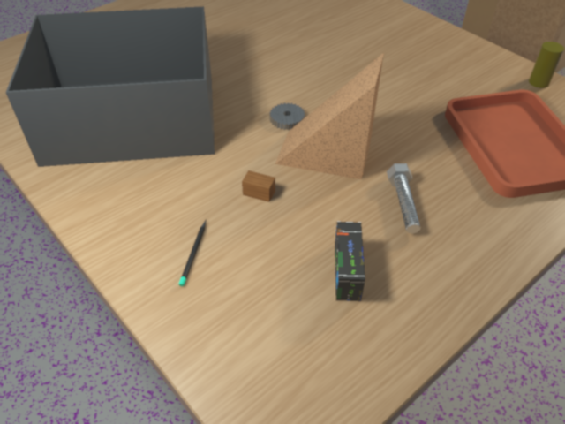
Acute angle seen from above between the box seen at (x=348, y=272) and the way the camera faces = 2°
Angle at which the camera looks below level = 47°
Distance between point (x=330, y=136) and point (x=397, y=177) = 11.5 cm
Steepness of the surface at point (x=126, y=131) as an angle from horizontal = 90°
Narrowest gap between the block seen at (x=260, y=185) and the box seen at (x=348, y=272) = 11.8 cm
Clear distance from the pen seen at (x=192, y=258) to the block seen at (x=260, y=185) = 7.0 cm
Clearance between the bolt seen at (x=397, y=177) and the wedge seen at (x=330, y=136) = 3.4 cm
